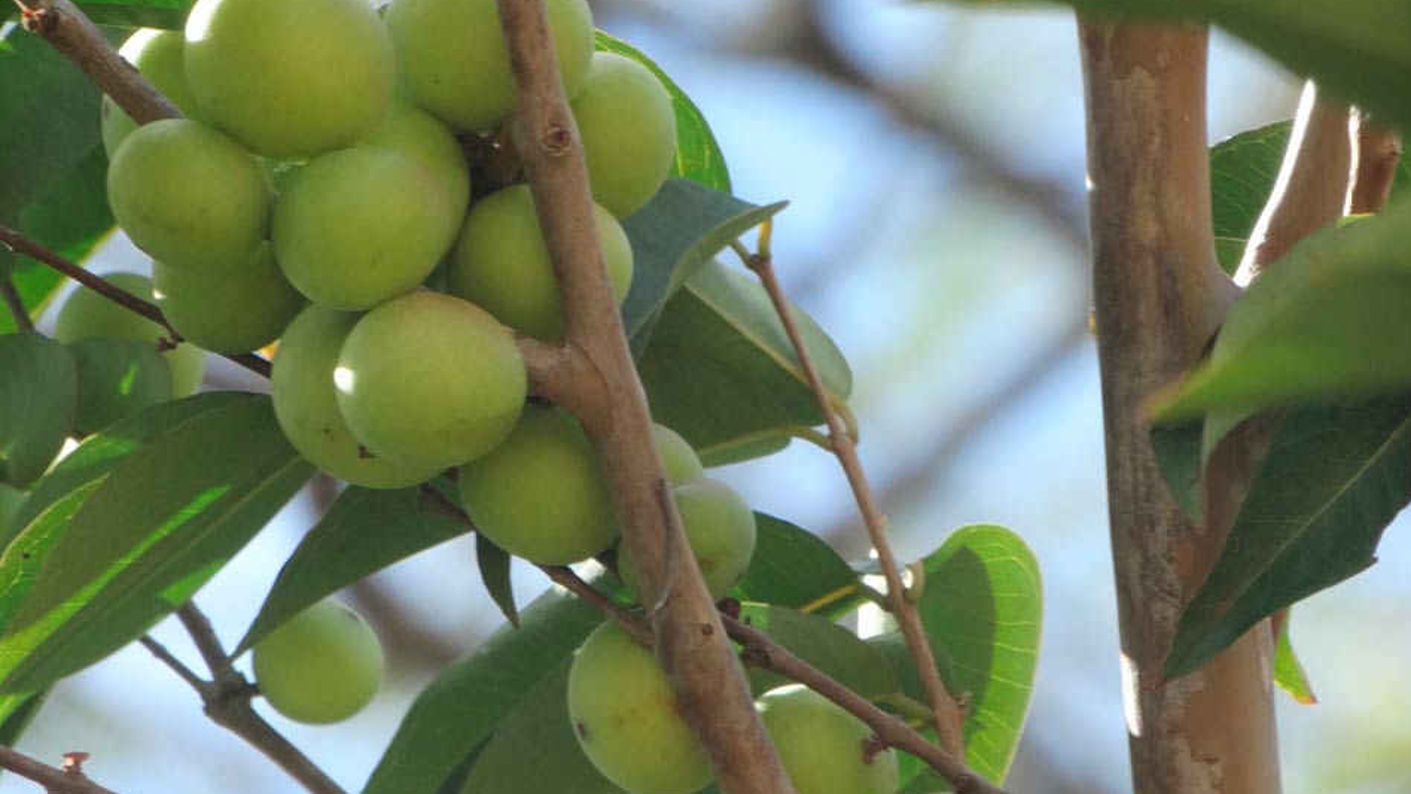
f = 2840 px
Operator: The green leaf seen at (x=143, y=547) and the round unripe fruit seen at (x=430, y=380): which is further from the camera?
Robot: The green leaf
Operator: Guess how far the thin twig seen at (x=869, y=514) is from the lens. No need to be exact.
Robot: 453mm
Operator: How broad is the round unripe fruit seen at (x=430, y=380)? No need to be exact.
Robot: 25mm
Operator: Depth estimate for the green fruit seen at (x=524, y=262), please. No need to be exact.
Robot: 377mm
Operator: For a 9.8mm opening, is the green fruit seen at (x=524, y=262) narrow enough? True or false?
Robot: False
Operator: Next: overall length of the thin twig seen at (x=869, y=514). No need to be exact.
Robot: 88mm
